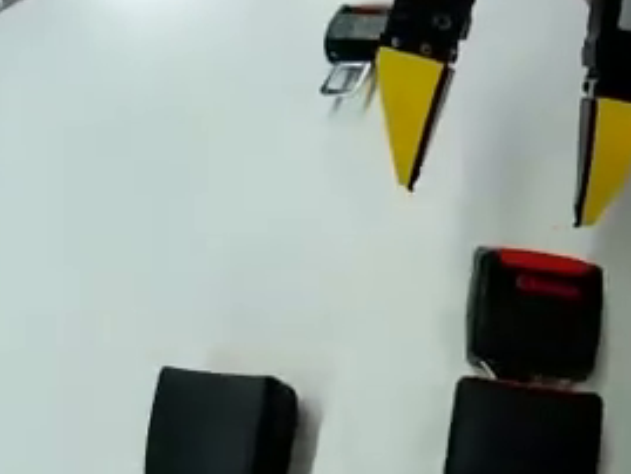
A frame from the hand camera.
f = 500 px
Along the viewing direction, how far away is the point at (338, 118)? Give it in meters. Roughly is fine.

0.27 m.

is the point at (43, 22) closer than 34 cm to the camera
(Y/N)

N.

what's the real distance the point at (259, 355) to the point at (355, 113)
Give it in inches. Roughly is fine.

6 in.

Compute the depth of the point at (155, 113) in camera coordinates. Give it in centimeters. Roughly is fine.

32 cm.

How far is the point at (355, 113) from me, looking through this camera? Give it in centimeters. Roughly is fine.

27 cm.

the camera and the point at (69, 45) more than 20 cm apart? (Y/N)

Y.

